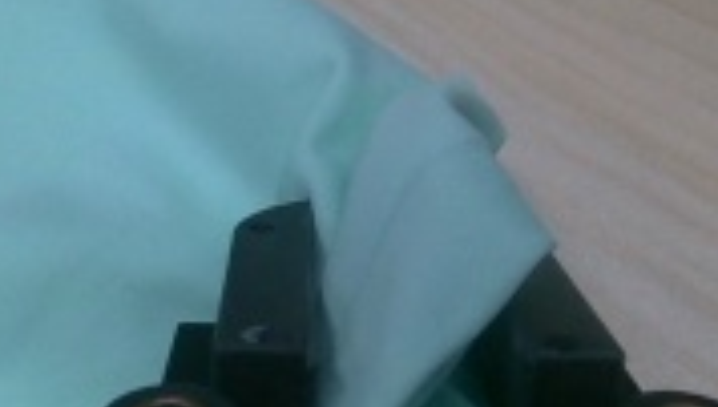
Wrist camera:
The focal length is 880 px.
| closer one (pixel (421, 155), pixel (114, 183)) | pixel (421, 155) |
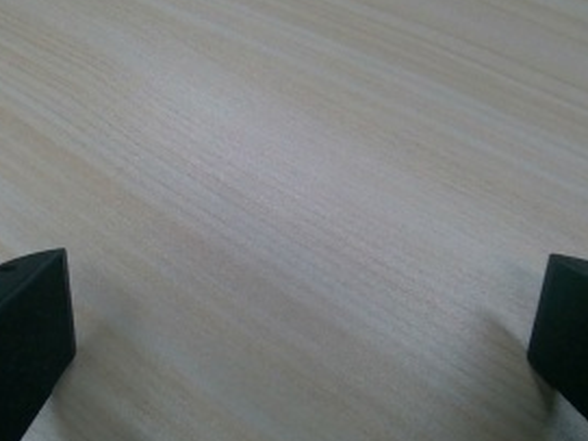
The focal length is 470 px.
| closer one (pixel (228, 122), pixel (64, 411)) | pixel (64, 411) |
